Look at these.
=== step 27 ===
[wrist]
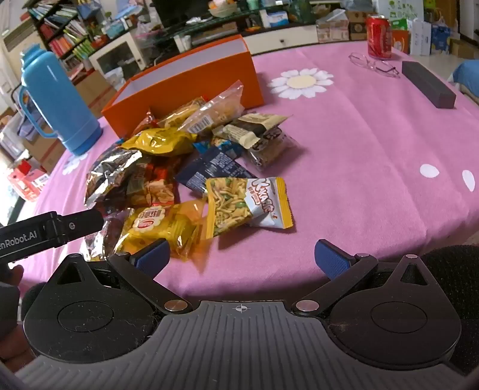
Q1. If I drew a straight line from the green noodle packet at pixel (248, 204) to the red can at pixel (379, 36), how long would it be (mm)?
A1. 517mm

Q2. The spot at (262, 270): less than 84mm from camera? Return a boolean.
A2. false

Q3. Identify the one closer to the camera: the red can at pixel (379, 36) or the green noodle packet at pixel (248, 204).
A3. the green noodle packet

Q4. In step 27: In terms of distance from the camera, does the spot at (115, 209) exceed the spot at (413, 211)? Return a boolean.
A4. true

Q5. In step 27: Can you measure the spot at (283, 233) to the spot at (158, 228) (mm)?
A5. 121mm

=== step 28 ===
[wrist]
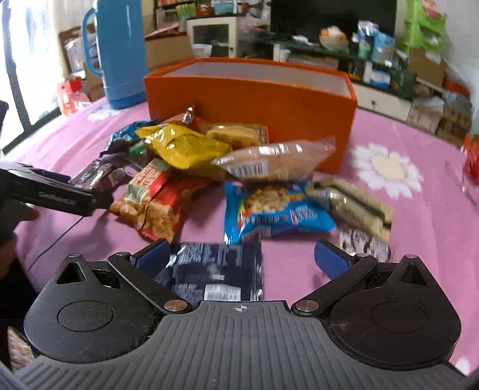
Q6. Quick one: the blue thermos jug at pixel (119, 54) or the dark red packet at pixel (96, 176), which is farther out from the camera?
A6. the blue thermos jug

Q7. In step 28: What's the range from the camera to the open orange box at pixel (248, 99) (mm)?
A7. 250mm

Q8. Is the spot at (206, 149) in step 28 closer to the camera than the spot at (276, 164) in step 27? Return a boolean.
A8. true

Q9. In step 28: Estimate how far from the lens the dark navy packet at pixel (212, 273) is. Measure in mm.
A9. 158mm

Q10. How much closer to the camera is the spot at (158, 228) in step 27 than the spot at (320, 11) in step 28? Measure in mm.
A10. 1062mm

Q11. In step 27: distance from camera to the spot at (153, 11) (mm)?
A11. 1422mm

